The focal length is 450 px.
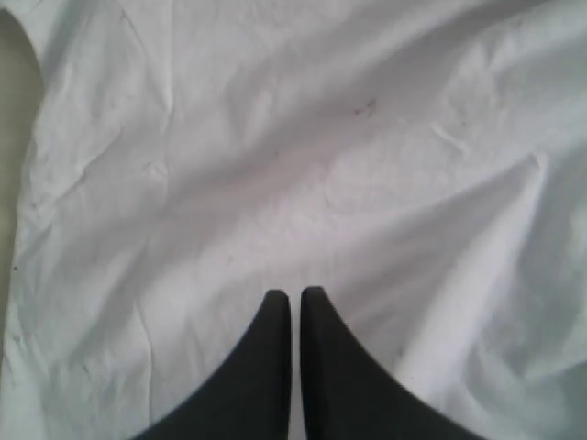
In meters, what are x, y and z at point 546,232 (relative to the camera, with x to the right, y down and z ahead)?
(0.114, 0.015, 0.205)

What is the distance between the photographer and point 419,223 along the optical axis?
0.712 feet

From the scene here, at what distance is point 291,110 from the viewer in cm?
23.3

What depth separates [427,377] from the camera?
0.700ft

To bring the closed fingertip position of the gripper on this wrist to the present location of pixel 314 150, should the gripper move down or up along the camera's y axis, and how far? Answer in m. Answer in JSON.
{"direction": "up", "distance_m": 0.058}

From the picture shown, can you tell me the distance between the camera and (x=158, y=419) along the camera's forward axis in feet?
0.835

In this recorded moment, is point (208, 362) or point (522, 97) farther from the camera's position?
point (208, 362)

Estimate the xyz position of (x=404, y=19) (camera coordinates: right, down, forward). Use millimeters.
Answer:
(54, -87, 219)

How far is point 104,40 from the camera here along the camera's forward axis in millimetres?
253

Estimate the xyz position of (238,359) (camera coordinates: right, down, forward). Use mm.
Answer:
(-10, 29, 83)

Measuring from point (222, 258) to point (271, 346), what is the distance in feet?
0.517

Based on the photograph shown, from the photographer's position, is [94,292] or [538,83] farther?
[94,292]

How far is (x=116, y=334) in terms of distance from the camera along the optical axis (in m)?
0.266

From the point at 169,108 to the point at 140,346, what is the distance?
13.6 cm

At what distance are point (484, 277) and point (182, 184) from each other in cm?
16.0

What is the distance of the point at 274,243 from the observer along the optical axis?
9.18 inches

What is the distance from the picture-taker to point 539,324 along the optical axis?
0.664ft

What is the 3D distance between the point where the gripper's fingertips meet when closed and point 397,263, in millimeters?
112

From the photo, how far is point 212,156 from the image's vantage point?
0.798 feet

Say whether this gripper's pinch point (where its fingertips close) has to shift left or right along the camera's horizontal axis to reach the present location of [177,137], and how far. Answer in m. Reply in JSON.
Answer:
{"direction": "left", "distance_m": 0.064}

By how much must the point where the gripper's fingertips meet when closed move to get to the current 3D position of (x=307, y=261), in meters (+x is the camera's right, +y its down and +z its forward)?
(0.006, -0.002, 0.111)

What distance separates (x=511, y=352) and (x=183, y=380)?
170mm

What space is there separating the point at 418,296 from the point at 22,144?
272 mm

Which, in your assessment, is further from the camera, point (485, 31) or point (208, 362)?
point (208, 362)

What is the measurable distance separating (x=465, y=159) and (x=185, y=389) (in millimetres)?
192
